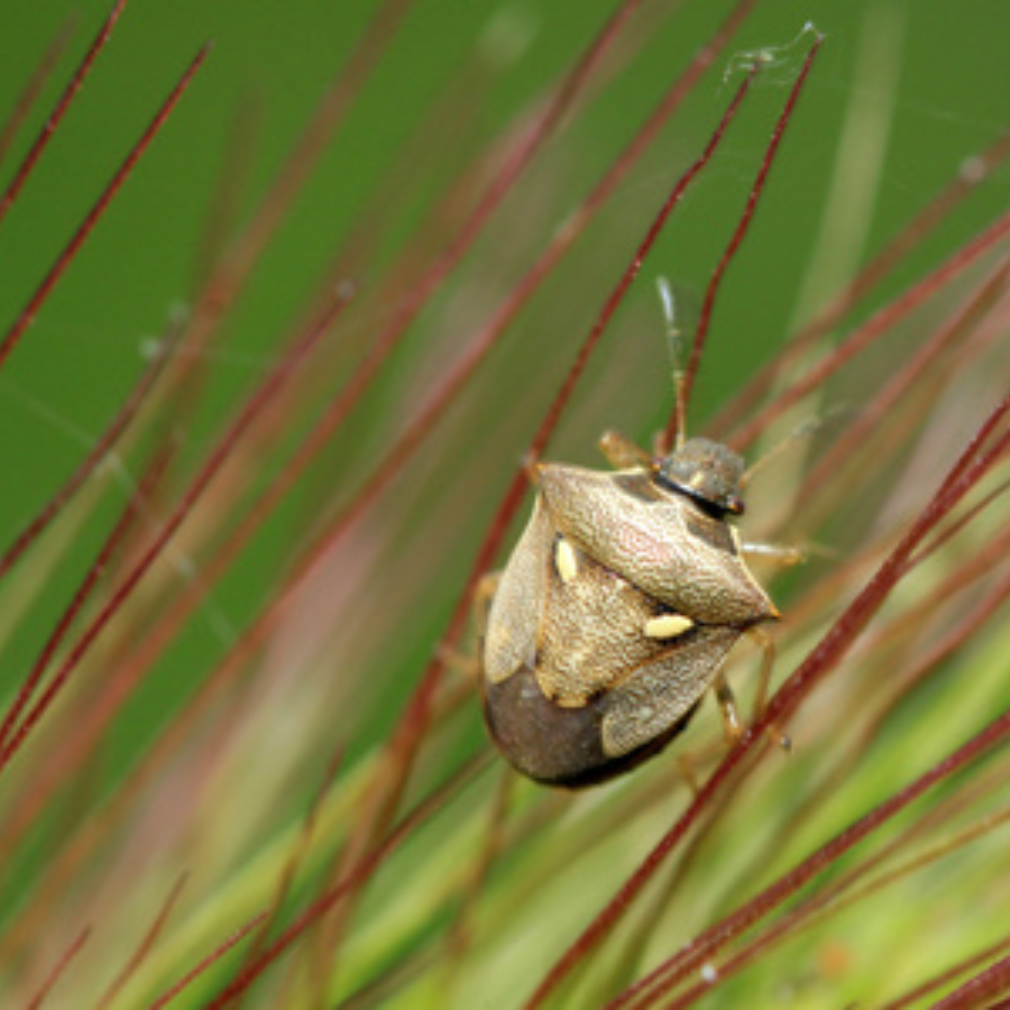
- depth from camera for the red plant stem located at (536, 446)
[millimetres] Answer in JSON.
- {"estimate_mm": 43}
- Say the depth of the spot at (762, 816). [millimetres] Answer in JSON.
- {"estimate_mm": 49}
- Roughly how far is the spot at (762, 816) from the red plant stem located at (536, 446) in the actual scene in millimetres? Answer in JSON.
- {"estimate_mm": 9}
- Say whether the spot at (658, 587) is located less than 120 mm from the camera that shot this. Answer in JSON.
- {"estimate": true}
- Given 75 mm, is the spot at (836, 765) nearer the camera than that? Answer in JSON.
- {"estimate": true}
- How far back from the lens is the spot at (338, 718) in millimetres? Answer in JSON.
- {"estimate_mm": 53}
